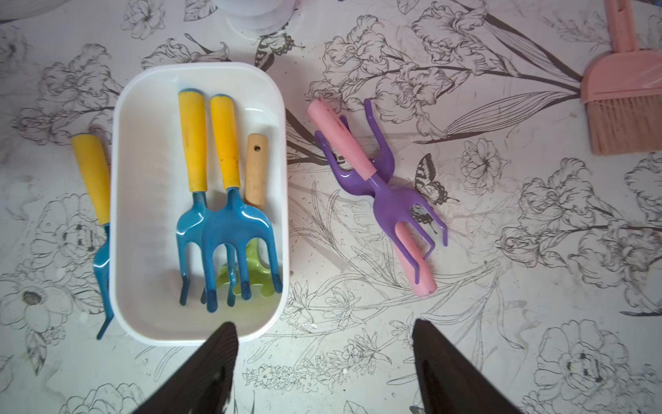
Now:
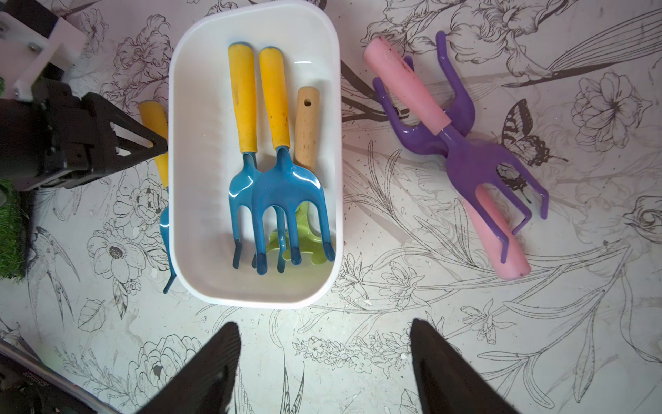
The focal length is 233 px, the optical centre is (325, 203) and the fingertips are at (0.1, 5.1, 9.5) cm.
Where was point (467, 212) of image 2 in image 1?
[391, 242]
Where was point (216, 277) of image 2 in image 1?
[159, 316]
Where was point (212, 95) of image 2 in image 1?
[160, 133]
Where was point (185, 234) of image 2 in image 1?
[127, 273]
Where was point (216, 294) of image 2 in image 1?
[159, 335]
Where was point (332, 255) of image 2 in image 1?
[280, 287]
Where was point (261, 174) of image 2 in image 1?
[212, 213]
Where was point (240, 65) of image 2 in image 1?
[190, 110]
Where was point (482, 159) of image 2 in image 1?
[400, 200]
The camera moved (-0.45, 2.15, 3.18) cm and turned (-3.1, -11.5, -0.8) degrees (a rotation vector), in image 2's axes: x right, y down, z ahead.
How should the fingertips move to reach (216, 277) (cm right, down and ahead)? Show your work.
Match in image 1: (159, 316)
Lens distortion: small, but non-square pixels can throw off triangulation
Depth ~ 23.2 cm
Right of the camera ~ -10.9 cm
Down from the camera ~ 6.9 cm
Offset = (right, down, depth) - fingertips = (-10.9, 6.9, 23.2) - (0.1, 5.1, 9.5) = (-11.0, 1.8, 13.7) cm
Between the fingers? no
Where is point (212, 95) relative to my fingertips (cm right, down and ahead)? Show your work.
Match in image 1: (160, 133)
Lens distortion: small, but non-square pixels can throw off triangulation
Depth ~ 26.2 cm
Right of the camera ~ -12.6 cm
Down from the camera ~ -11.2 cm
Offset = (right, down, depth) - fingertips = (-12.6, -11.2, 26.2) - (0.1, 5.1, 9.5) = (-12.7, -16.3, 16.7) cm
Between the fingers? no
